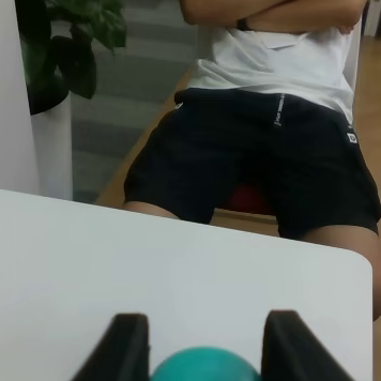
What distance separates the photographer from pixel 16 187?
1134mm

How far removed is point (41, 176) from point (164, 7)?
2.03 m

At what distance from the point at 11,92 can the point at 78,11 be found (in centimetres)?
29.5

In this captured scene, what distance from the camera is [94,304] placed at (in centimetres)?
59.4

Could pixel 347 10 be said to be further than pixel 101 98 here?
No

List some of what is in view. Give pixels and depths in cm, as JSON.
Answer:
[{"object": "person", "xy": [268, 101], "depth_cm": 110.7}, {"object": "potted plant", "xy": [77, 63], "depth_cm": 145.2}]

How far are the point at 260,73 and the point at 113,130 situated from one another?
1.12 metres

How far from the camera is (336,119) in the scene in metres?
1.10

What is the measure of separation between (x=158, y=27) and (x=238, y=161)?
6.896 ft

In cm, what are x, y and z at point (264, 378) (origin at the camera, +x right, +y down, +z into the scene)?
(1.3, 3.3, 11.4)

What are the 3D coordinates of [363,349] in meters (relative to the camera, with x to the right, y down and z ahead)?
(0.148, 0.136, 0.558)

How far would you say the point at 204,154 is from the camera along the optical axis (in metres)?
1.11

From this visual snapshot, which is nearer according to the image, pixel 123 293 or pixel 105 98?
pixel 123 293

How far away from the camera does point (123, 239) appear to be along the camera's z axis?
26.74 inches

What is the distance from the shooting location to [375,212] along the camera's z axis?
3.302 ft

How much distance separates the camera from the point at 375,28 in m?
3.20

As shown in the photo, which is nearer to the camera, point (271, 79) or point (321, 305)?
point (321, 305)

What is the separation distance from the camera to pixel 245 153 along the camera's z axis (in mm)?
1123
